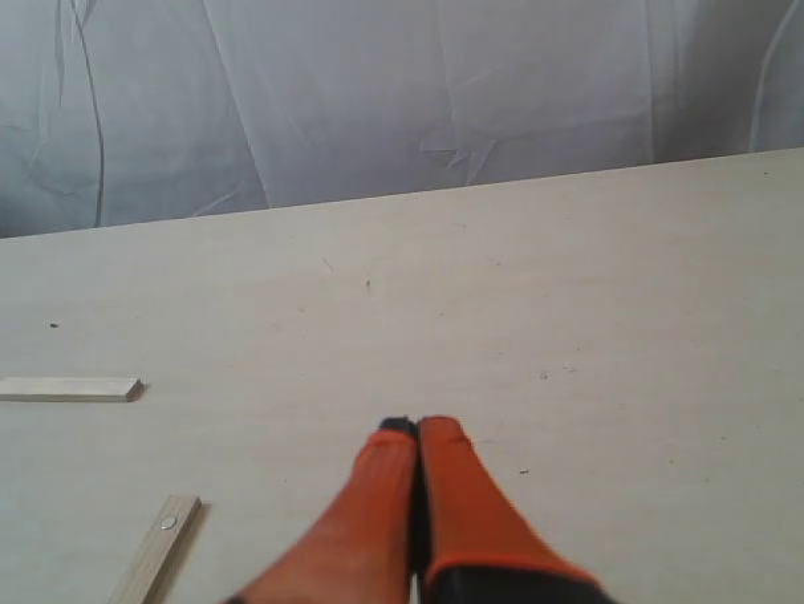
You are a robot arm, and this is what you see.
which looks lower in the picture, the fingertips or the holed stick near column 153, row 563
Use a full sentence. In the picture, the holed stick near column 153, row 563 appears lower than the fingertips.
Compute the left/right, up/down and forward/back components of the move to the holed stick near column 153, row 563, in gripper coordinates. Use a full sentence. In the end effector's own frame, reaching the holed stick near column 153, row 563 takes a move of 5.5 inches left, 7.1 inches down and 6.9 inches forward.
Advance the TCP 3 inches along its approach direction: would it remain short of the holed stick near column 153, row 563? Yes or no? Yes.
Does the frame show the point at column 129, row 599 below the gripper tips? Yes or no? Yes.
